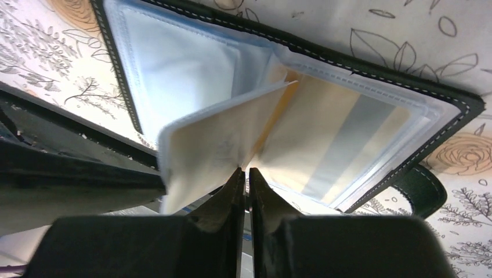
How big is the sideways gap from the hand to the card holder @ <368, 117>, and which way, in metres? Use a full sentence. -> The lateral offset of the card holder @ <368, 117> from the gripper fingertips is 0.050 metres to the right.
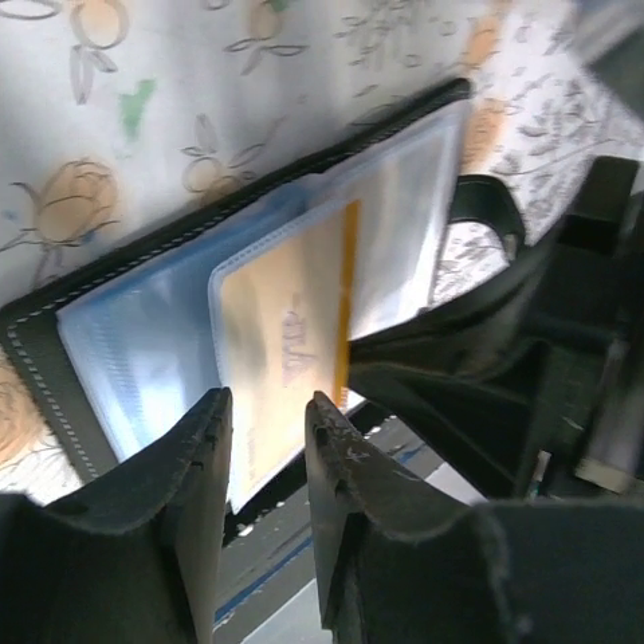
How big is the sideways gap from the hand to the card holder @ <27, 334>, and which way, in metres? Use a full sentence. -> The lateral offset of the card holder @ <27, 334> from the gripper fingertips is 0.053 metres to the left.
